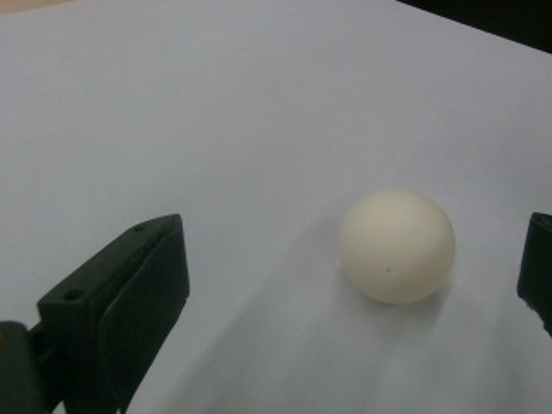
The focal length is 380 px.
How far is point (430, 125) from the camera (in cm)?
22.5
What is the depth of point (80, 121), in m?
0.191
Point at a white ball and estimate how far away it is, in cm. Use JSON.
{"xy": [395, 232], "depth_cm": 11.7}
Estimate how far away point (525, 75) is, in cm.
28.5
